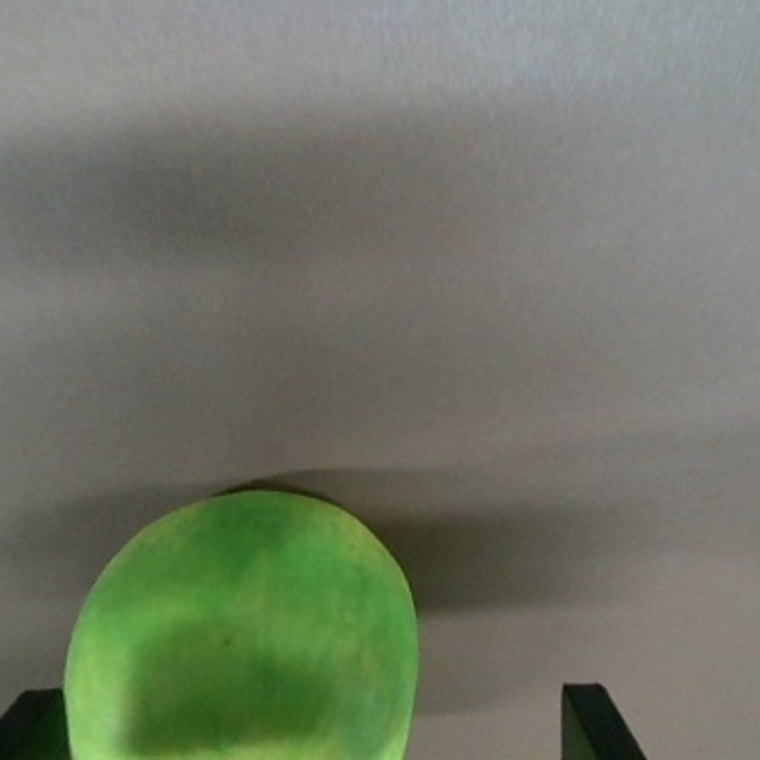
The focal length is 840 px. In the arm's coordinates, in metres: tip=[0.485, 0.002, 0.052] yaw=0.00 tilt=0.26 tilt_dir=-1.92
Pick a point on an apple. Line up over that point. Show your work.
Apple: pixel (243, 674)
Spot straight below the gripper: (315, 702)
Error right in the image: about -0.014 m
Error up in the image: about 0.007 m
Image right, in the arm's axes = (cos(yaw), sin(yaw)) = (cos(0.00), sin(0.00)) = (1.000, 0.000)
Image up, in the arm's axes = (-sin(yaw), cos(yaw)) = (0.000, 1.000)
Move = error right * image right + error up * image up = -0.014 * (1.000, 0.000) + 0.007 * (0.000, 1.000) = (-0.014, 0.007) m
New position = tip + move = (0.485, 0.002) + (-0.014, 0.007) = (0.471, 0.009) m
Length of the move = sqrt((-0.014)^2 + 0.007^2) = 0.016 m
Lined up to begin with (within 0.02 m)? 0.016 < 0.02, so yes
